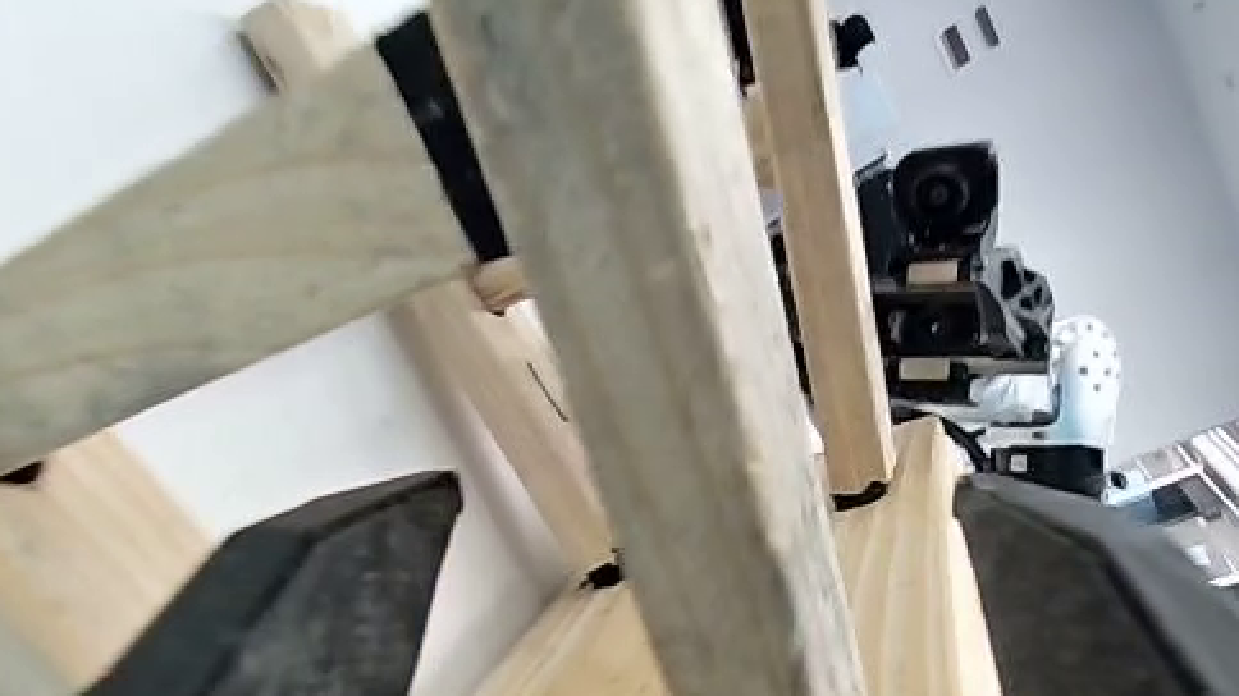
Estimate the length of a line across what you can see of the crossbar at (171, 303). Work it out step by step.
True span ~ 2.6 cm
Edges: (117, 194), (210, 380)
Span in pixels = sqrt((210 - 117)**2 + (380 - 194)**2) = 208 px
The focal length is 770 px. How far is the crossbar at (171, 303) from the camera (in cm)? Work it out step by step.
Depth = focal length * true span / span in pixels = 770 * 2.6 / 208 = 9.6 cm
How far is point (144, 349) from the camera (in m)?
0.101
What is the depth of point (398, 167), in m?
0.087
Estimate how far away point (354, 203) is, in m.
0.090
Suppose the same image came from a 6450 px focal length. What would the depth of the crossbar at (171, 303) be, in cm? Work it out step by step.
Depth = focal length * true span / span in pixels = 6450 * 2.6 / 208 = 80.6 cm
